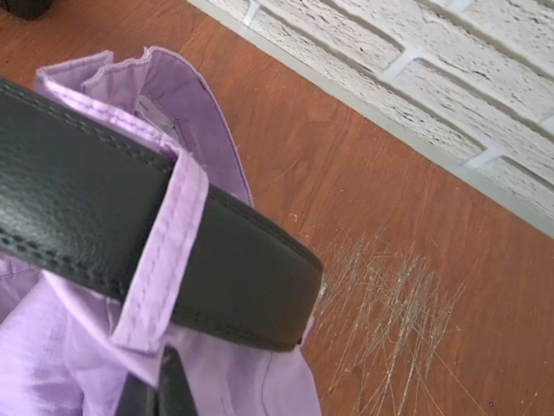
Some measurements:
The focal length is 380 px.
Prompt: Which is at a greater distance from the camera, pixel x=182, y=171 or pixel x=204, y=14?
Response: pixel x=204, y=14

Prompt: Which is at a greater distance from the camera, pixel x=168, y=398 or pixel x=523, y=43?
Response: pixel x=523, y=43

Prompt: Which is at a greater distance from the camera, pixel x=316, y=362 or pixel x=468, y=42?
Response: pixel x=468, y=42

Prompt: Quick one: depth of pixel x=301, y=50? In centimetres, please. Leave out the unit.
Response: 47.8

Prompt: Next, the distance between pixel x=468, y=42 and pixel x=168, y=398. In centimetres, please. Leave out the unit.
Response: 43.7

